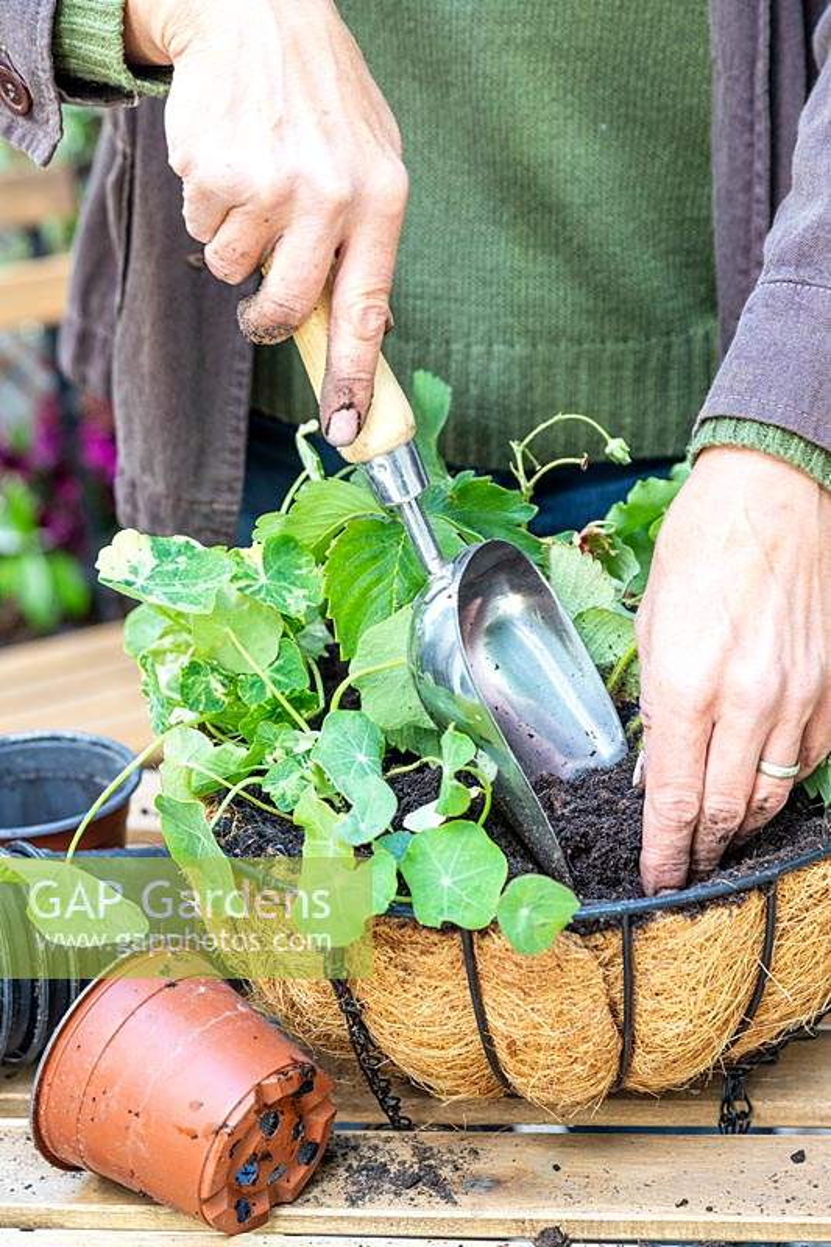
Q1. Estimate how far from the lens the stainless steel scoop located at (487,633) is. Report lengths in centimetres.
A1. 84.1 centimetres or so.

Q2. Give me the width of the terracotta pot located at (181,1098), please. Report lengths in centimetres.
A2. Approximately 9.6 centimetres.

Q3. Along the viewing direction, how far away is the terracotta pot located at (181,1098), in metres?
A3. The terracotta pot located at (181,1098) sits about 0.759 metres away.

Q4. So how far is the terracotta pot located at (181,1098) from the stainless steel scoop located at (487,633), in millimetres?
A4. It's about 200 millimetres.

